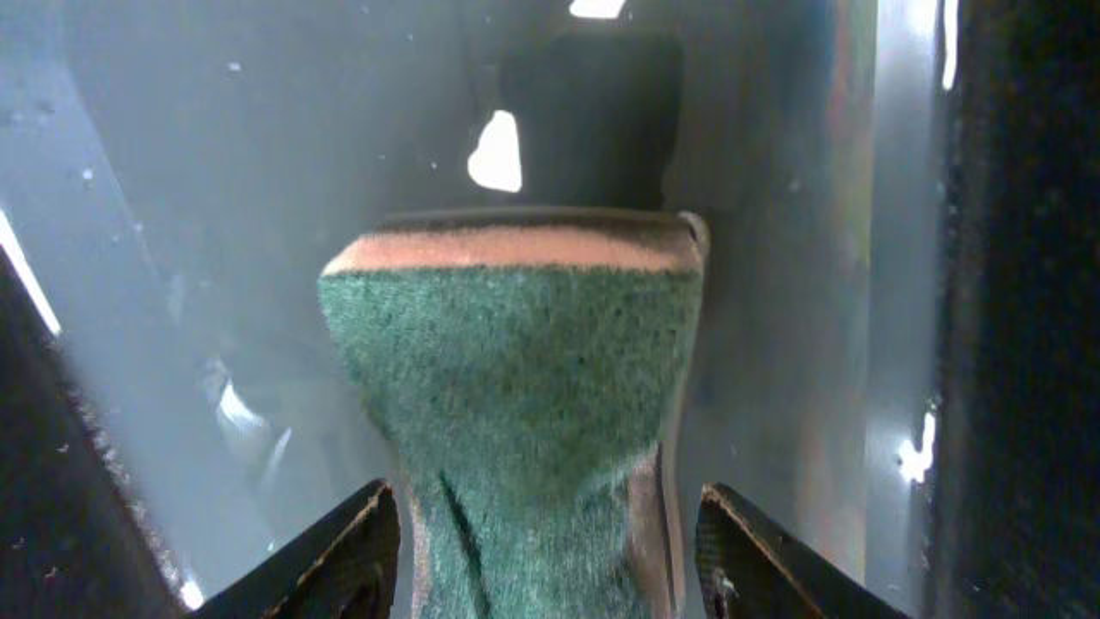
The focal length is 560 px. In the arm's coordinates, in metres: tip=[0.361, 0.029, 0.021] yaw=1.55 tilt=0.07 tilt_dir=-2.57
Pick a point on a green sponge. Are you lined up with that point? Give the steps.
Green sponge: at (514, 396)
Where the gripper would land: (543, 512)
Error right in the picture ≈ -0.005 m
Error up in the picture ≈ 0.026 m
Picture right, in the arm's axes = (cos(yaw), sin(yaw)) = (cos(1.55), sin(1.55)) = (0.021, 1.000)
Picture up, in the arm's axes = (-sin(yaw), cos(yaw)) = (-1.000, 0.021)
Move = error right * picture right + error up * picture up = -0.005 * (0.021, 1.000) + 0.026 * (-1.000, 0.021) = (-0.026, -0.004) m
Goal = tip + move = (0.361, 0.029) + (-0.026, -0.004) = (0.335, 0.025) m
Distance to move = sqrt((-0.026)^2 + (-0.004)^2) = 0.026 m
Lined up (within 0.02 m)? 0.026 >= 0.02, so no
